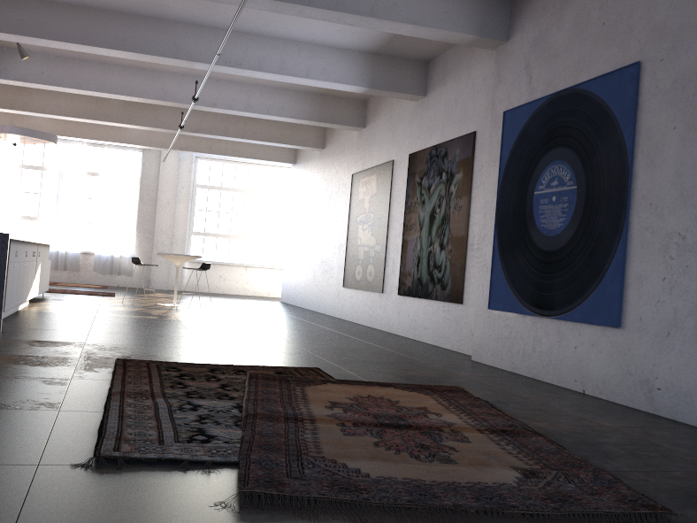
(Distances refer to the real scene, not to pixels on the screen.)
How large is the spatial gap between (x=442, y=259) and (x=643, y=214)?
4.32m

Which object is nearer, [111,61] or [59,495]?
[59,495]

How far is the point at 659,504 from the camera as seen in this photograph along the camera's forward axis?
3.07 metres

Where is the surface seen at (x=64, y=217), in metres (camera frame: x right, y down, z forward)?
(-7.49, -1.17, 20.59)

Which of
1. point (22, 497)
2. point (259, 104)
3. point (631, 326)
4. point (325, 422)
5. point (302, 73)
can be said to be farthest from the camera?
point (259, 104)

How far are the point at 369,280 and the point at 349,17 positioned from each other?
577 cm

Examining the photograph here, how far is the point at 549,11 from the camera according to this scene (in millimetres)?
7642

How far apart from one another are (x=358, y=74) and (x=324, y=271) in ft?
19.0

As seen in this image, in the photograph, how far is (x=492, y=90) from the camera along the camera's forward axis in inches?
363

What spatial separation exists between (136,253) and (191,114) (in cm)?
636

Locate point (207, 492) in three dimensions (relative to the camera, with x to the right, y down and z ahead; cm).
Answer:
(-51, 84, 285)

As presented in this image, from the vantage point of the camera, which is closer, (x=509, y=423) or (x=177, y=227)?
(x=509, y=423)

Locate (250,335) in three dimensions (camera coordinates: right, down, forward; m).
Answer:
(-1.17, 0.89, 9.40)

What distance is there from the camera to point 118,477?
9.66ft

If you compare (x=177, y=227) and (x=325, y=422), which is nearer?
(x=325, y=422)

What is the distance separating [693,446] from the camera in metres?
4.56

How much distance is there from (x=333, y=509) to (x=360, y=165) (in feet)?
38.3

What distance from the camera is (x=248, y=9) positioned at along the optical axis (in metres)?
9.59

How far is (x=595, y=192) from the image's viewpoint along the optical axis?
21.7 ft

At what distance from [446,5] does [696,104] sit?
11.3ft

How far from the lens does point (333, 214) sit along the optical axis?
15696 mm

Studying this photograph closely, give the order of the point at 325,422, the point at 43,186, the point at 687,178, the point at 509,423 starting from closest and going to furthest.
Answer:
1. the point at 325,422
2. the point at 509,423
3. the point at 687,178
4. the point at 43,186

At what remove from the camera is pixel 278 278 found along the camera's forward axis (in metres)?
22.5
